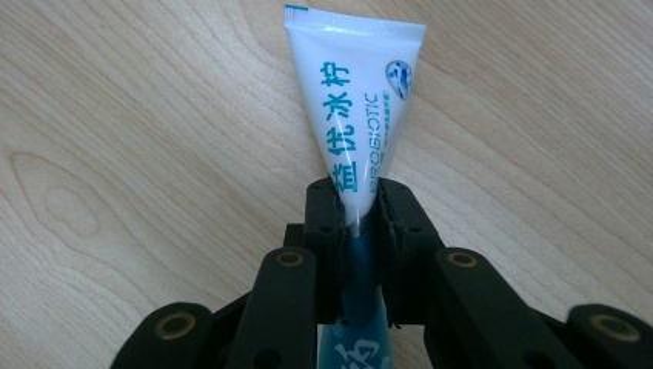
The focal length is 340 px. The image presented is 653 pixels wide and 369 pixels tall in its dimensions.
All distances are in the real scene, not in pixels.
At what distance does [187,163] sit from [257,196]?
2.9 centimetres

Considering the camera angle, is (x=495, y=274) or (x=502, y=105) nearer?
(x=495, y=274)

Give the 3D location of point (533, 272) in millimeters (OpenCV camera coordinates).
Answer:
(76, 32, 121)

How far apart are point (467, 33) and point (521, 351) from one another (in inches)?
4.65

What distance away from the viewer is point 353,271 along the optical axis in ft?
0.292

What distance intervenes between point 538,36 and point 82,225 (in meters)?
0.186

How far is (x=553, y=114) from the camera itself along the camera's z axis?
12.5 cm

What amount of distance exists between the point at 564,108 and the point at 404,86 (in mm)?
78

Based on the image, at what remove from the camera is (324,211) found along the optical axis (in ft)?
0.274

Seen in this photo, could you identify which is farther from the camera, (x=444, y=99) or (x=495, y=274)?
(x=444, y=99)

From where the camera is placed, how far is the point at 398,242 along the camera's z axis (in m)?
0.077

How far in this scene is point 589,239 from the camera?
12.2 cm

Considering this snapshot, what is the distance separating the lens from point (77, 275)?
0.399ft

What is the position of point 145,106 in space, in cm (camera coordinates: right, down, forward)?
(-6.9, -2.9, 12.7)

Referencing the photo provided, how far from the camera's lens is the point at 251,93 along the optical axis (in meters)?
0.127

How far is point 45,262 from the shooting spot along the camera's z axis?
12.2cm

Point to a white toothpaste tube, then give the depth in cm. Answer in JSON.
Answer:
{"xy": [358, 99], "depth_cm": 8.6}
